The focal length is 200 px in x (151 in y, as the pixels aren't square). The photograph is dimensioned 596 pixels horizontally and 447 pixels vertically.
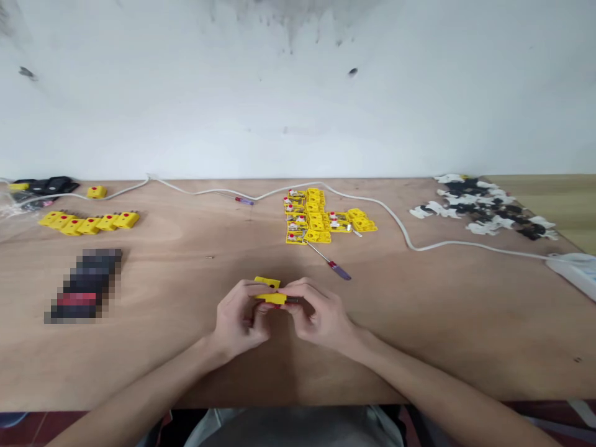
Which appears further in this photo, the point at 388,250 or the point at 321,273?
the point at 388,250

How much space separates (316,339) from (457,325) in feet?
0.867

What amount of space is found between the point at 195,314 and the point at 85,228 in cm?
37.2

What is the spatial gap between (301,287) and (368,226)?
296 millimetres

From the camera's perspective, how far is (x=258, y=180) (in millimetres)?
579

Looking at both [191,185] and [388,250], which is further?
[191,185]

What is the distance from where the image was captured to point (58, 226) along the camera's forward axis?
37.1 cm

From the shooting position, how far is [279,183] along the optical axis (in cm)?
57.8

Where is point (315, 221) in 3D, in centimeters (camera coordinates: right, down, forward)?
(3.7, -0.5, 47.4)

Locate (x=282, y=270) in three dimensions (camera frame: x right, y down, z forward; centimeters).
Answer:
(-3.3, 12.6, 39.5)

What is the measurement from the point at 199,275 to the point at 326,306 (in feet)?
0.837

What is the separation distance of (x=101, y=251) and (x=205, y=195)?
0.284 metres

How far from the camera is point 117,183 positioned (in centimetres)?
49.6

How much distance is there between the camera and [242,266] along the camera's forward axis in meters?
0.389

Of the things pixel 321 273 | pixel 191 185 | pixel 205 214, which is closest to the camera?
pixel 321 273

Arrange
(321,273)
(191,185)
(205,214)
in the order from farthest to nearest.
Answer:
1. (191,185)
2. (205,214)
3. (321,273)

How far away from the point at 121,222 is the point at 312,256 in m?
0.453

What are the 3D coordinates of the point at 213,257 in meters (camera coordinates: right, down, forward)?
(-0.179, 0.095, 0.391)

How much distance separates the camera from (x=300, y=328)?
10.32 inches

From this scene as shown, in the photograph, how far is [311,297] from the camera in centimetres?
25.8

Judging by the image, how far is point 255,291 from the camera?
26.0 centimetres

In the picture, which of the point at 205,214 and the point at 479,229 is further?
the point at 479,229

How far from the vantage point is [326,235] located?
458mm
